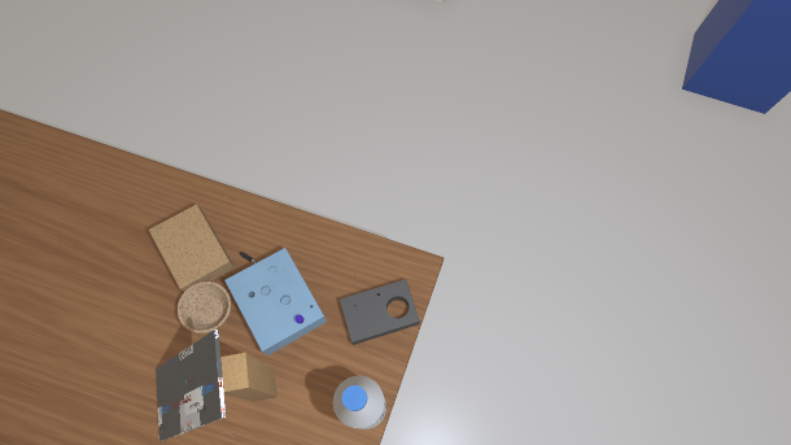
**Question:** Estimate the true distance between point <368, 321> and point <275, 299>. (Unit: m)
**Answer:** 0.153

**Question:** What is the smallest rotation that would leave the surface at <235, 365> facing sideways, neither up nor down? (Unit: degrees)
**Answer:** 90

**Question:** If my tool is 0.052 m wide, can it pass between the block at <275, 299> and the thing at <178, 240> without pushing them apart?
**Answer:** No

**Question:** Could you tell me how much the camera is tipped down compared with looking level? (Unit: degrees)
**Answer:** 68

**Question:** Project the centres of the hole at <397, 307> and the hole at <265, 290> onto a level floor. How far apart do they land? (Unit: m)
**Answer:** 0.213

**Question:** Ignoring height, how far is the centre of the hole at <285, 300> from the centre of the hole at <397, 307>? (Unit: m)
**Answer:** 0.180

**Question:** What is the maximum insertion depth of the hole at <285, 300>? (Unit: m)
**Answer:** 0.009

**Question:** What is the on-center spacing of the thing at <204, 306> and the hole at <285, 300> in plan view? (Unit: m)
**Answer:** 0.133

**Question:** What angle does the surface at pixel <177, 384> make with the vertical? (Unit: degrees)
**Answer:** 40

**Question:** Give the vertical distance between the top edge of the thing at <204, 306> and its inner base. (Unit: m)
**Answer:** 0.020

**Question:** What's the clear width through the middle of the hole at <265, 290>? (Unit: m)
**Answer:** 0.017

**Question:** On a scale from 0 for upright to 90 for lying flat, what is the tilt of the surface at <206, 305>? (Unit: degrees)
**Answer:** 89

